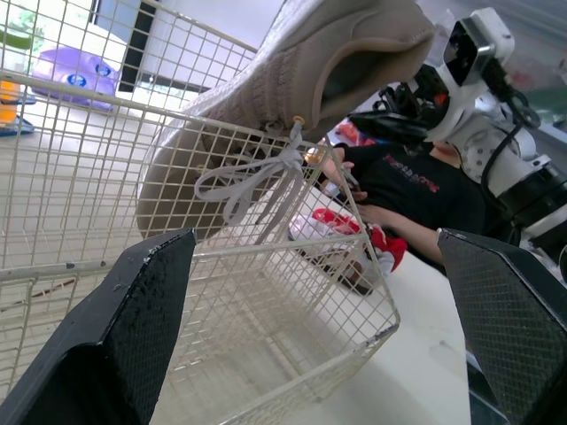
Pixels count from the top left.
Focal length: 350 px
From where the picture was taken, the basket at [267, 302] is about 0.37 m away.
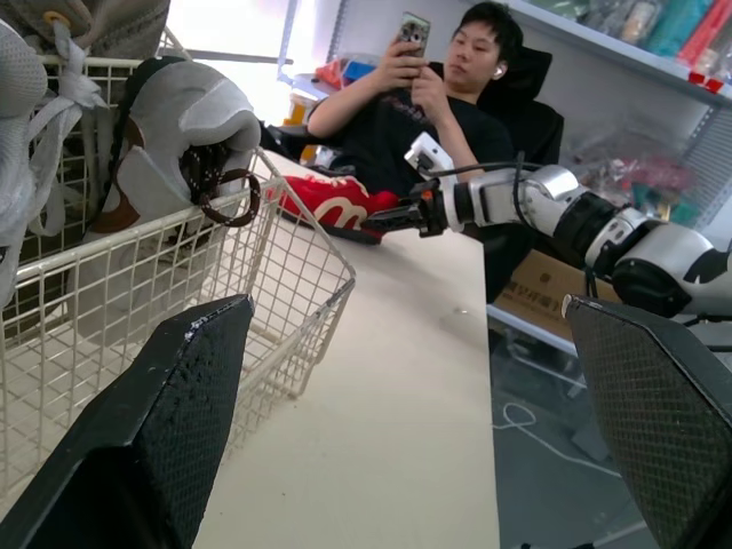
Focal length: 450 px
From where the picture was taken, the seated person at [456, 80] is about 1.31 m away.
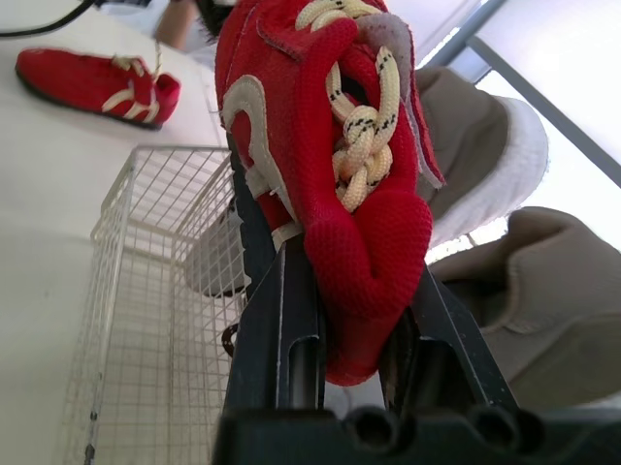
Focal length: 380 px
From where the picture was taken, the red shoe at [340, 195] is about 0.07 m away.
